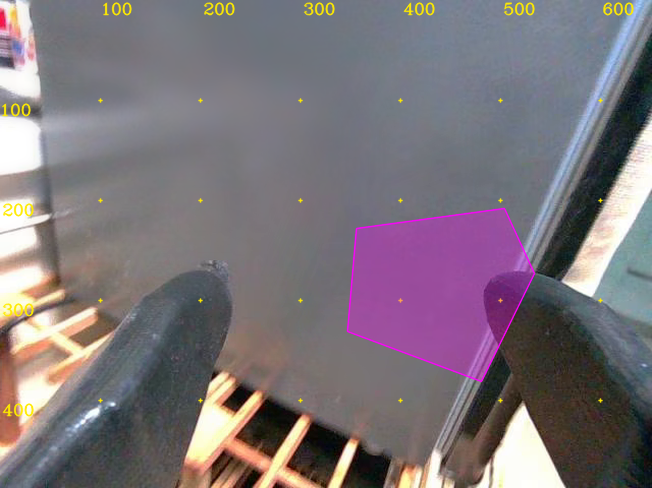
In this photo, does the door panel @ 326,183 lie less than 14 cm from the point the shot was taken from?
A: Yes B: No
B
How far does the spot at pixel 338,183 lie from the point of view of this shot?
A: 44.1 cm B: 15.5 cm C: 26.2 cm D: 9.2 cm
C
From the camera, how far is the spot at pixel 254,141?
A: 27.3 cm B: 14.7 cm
A
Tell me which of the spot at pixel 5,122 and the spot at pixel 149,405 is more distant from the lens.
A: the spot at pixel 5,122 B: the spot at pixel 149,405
A
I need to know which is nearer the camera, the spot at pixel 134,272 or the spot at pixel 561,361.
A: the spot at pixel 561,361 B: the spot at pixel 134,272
A
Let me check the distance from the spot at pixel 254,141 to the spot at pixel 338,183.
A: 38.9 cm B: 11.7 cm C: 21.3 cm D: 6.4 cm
D
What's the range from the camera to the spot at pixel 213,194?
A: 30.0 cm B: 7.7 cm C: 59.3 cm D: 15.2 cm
A
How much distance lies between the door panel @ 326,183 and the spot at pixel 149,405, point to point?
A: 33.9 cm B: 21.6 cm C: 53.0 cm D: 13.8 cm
B
